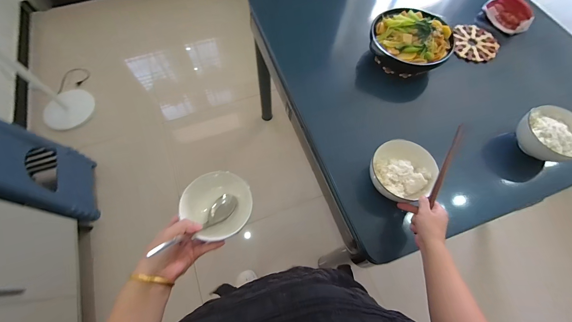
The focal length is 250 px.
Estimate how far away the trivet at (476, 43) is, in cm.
82.1
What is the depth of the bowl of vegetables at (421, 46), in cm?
76.1
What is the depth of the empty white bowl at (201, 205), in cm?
40.8
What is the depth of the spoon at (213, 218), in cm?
37.9
